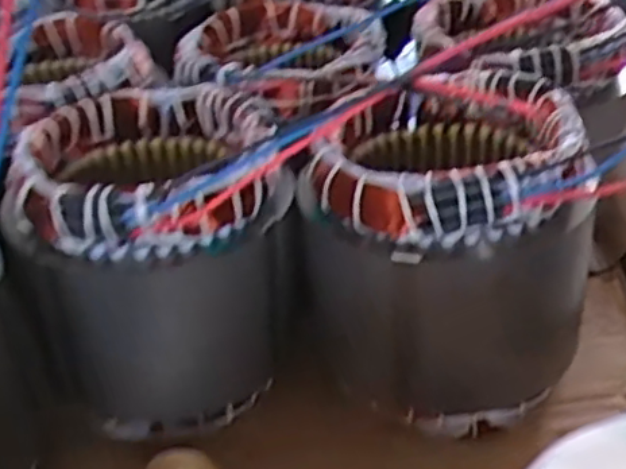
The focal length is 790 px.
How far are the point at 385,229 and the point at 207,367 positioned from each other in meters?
0.126

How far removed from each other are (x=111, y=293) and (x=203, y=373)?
0.074 m

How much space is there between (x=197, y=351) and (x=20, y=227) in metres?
0.110

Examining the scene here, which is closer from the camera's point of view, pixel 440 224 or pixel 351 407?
pixel 440 224

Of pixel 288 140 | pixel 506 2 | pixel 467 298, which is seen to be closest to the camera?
pixel 288 140

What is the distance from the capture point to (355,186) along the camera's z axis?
0.375 m

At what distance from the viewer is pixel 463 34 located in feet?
1.883

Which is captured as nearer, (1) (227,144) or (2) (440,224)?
(2) (440,224)

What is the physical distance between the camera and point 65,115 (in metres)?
0.447

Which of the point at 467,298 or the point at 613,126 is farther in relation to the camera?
the point at 613,126

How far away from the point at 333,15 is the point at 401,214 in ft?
0.823

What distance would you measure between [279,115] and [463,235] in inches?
6.58

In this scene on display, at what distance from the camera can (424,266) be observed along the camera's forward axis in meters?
0.372

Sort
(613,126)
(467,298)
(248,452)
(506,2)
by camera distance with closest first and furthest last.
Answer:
(467,298) → (248,452) → (613,126) → (506,2)

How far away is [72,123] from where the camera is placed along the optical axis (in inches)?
17.78

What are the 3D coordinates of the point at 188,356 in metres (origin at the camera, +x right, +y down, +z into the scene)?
(-0.066, 0.064, 0.417)

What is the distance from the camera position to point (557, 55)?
46.6 centimetres

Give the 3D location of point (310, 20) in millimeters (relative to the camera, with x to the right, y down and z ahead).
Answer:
(-2, -158, 586)

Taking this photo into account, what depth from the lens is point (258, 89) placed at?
18.16 inches

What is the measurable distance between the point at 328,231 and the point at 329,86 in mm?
126

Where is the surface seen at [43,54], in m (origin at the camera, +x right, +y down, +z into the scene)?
(-0.199, -0.133, 0.582)

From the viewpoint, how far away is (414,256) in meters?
0.370

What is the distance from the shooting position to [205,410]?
441 mm
